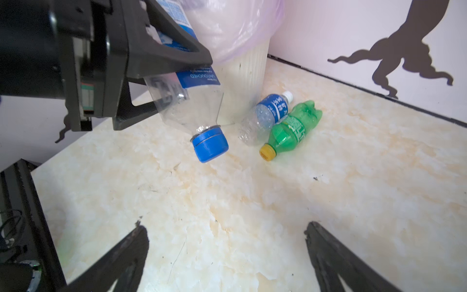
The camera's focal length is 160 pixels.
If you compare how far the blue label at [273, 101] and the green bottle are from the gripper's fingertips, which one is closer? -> The green bottle
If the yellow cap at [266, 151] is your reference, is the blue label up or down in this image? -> Up
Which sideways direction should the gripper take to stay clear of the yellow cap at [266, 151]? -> Left
